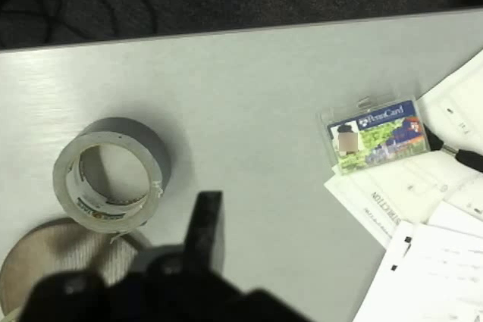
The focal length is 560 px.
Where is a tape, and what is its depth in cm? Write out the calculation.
Pixel: (108, 215)
Edges: (85, 227), (138, 122)
Span in pixels = √((138 − 85)² + (227 − 122)²) = 118 px
Real span ≈ 11.2 cm
Depth = focal length × real span / span in pixels = 560 × 11.2 / 118 = 53.2 cm
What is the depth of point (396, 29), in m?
0.527
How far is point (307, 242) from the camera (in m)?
0.593
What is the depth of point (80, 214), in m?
0.528
